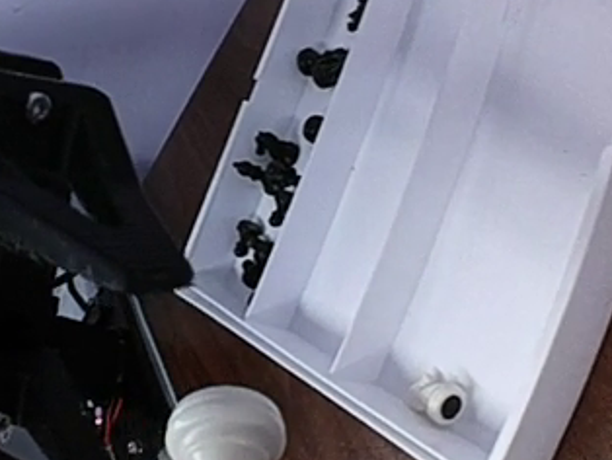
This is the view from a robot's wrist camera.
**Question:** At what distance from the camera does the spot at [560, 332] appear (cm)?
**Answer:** Its depth is about 21.9 cm.

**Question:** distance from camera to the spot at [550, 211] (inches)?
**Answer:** Roughly 10.9 in.

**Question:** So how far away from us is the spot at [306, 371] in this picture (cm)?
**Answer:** 31.3 cm from the camera.

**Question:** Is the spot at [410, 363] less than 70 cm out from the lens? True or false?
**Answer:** true

